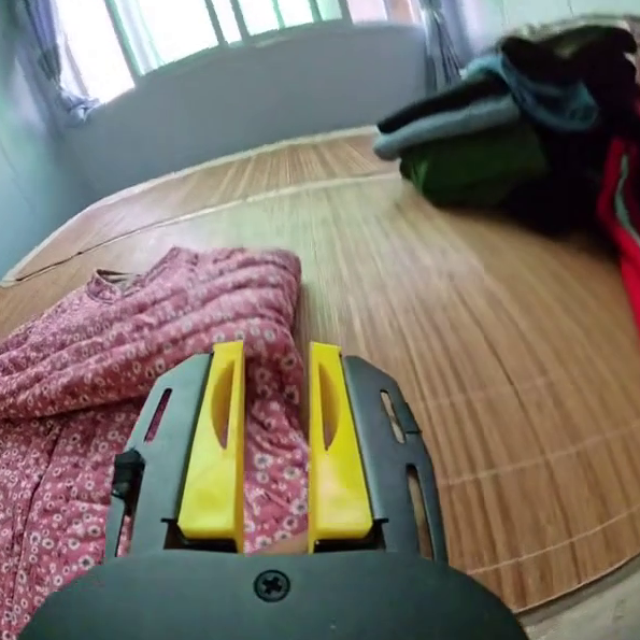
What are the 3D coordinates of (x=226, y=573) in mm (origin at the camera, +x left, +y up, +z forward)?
(15, -44, 39)

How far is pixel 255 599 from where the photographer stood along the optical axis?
0.036m

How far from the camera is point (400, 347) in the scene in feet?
1.007

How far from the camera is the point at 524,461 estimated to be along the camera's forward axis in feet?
0.641

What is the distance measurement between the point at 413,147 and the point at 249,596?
68.9 cm

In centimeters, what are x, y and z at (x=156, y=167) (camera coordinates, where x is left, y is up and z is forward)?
(114.8, 116.0, 186.0)

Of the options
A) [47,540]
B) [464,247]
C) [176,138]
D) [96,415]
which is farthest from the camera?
[176,138]

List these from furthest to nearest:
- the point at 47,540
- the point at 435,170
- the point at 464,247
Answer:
the point at 435,170 → the point at 464,247 → the point at 47,540

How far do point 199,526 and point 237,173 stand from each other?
44.51 inches

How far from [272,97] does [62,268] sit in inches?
64.75

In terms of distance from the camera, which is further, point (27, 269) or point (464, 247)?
point (27, 269)

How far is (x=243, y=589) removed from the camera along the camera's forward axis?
3.7 centimetres

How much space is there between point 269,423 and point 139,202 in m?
1.199

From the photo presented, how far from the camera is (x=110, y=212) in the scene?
1061mm

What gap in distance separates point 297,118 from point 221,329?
77.95 inches

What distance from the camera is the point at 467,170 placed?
0.508 meters

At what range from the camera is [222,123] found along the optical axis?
1.716 metres

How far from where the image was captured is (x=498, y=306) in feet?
1.087

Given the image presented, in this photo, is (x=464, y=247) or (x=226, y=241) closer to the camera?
(x=464, y=247)

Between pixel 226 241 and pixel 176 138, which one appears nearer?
pixel 226 241

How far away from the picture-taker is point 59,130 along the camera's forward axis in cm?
153.0

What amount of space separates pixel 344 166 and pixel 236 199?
330 millimetres

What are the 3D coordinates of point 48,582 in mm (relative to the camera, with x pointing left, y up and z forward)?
(214, -206, 112)
